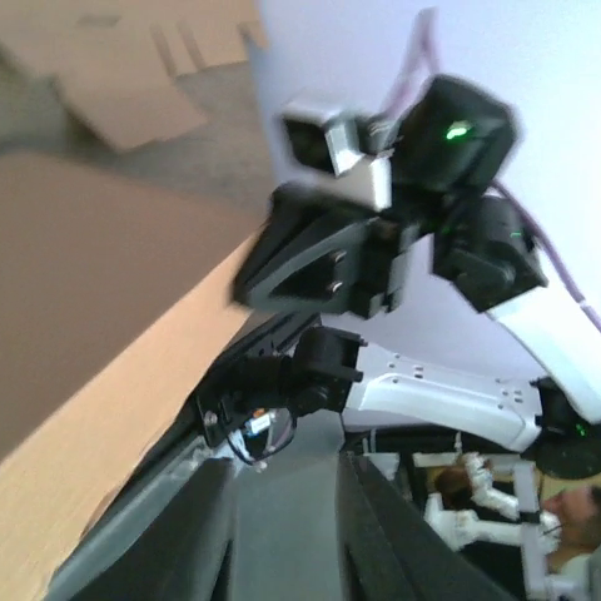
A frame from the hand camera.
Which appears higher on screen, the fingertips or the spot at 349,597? The fingertips.
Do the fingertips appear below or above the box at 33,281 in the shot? Below.
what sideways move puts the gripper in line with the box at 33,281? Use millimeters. Left 105 mm.
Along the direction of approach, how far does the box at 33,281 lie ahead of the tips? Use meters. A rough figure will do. Around 0.12 m.
